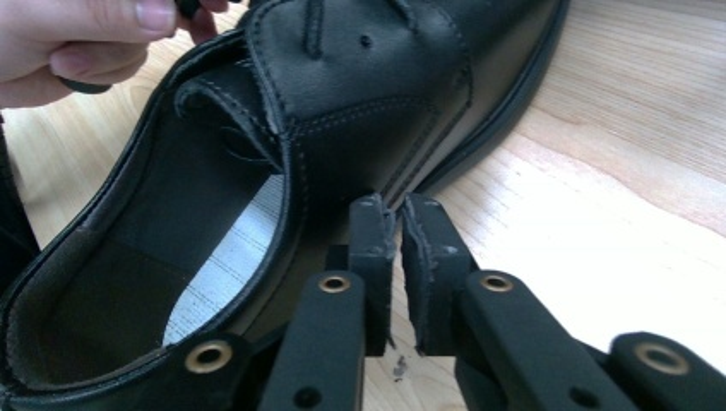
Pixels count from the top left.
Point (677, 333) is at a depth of 12.4 centimeters.
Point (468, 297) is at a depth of 7.0 centimeters.
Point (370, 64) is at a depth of 9.7 centimeters.
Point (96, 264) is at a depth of 14.2 centimeters.
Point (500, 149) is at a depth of 17.1 centimeters.
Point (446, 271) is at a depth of 7.7 centimeters.
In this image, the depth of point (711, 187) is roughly 13.7 centimeters.
